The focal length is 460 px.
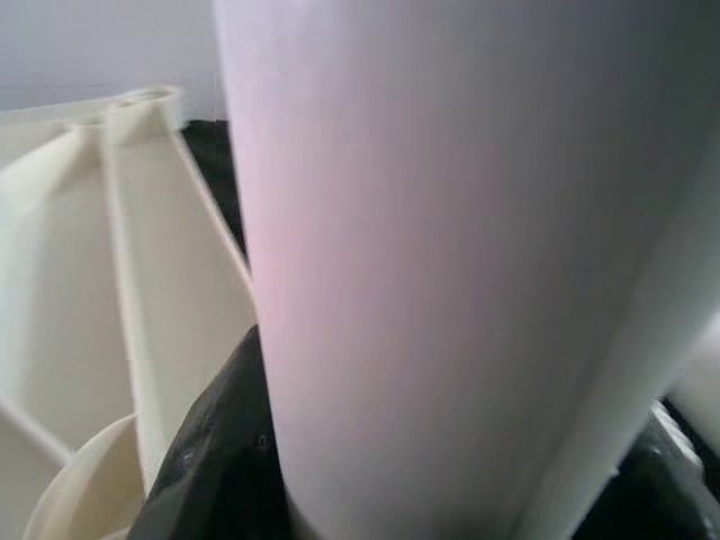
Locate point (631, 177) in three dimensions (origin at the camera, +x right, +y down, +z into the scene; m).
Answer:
(0.027, -0.009, 0.045)

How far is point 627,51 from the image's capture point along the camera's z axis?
0.041m

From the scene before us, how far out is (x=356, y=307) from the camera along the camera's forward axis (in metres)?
0.055

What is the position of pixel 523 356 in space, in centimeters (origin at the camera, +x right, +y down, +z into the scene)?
(1.9, 1.1, 5.3)

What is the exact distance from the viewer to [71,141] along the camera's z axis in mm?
347

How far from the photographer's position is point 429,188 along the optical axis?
0.156 feet

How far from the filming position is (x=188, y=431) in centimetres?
6.3

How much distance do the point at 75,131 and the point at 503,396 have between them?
40.2cm

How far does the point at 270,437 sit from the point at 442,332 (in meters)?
0.029

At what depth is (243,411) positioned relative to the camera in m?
0.064

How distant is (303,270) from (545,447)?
3.9 cm

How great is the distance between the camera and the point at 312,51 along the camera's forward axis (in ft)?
0.155

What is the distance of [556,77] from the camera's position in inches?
1.67

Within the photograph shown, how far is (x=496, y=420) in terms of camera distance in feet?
0.187

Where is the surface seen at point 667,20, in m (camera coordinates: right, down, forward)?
(0.027, -0.022, 0.040)
